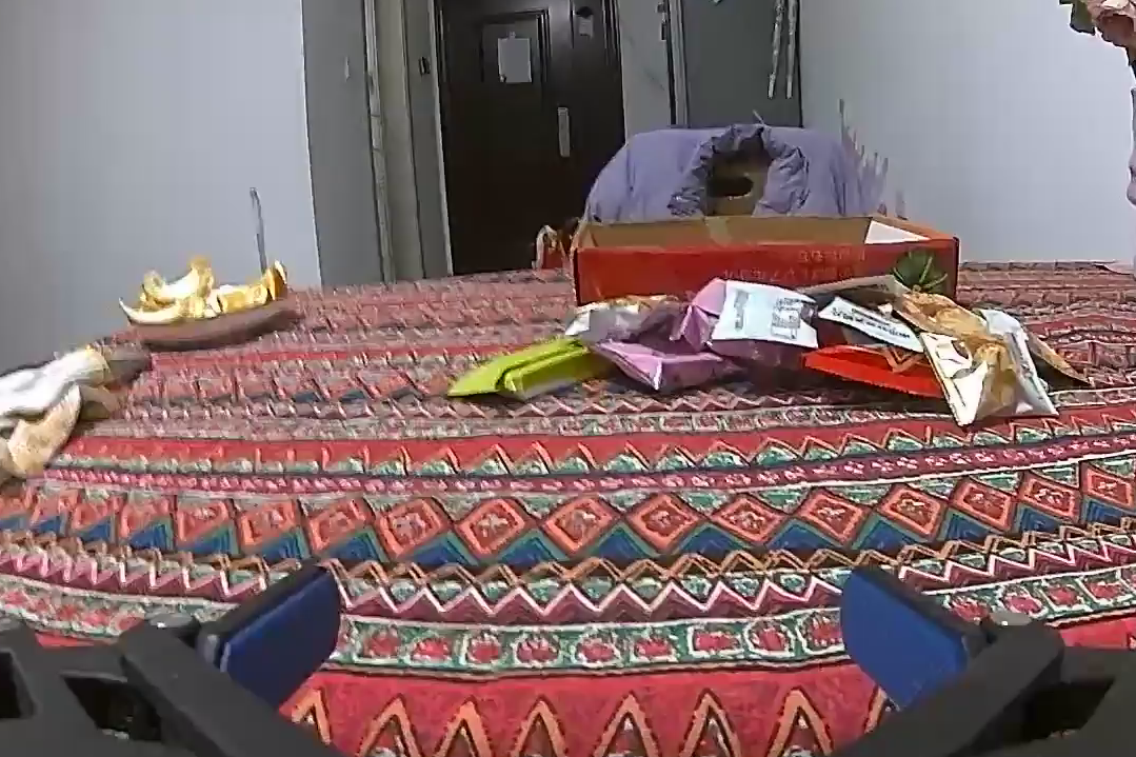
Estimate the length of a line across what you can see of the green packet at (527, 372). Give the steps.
Actual span ≈ 9.7 cm
Edges: (449, 396), (592, 353)
Apparent span = √((592 − 449)² + (396 − 353)²) = 149 px
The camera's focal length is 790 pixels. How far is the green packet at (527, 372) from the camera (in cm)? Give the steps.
Depth = focal length × actual span / apparent span = 790 × 9.7 / 149 = 51.4 cm
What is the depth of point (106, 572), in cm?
28.3
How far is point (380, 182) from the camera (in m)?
3.78
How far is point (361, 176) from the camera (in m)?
3.47
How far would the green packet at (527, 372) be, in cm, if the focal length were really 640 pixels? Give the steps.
Depth = focal length × actual span / apparent span = 640 × 9.7 / 149 = 41.7 cm
